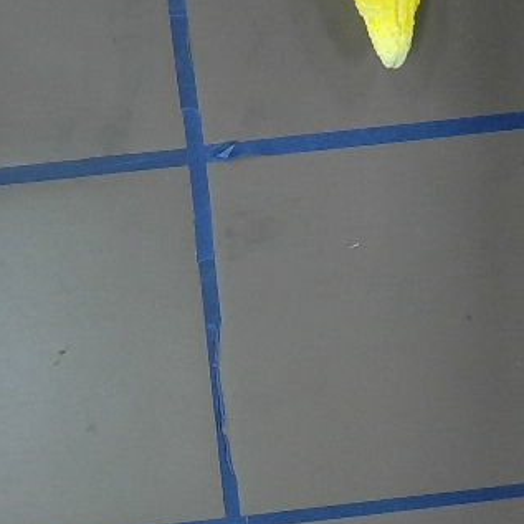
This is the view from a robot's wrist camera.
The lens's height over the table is 44.4 centimeters.
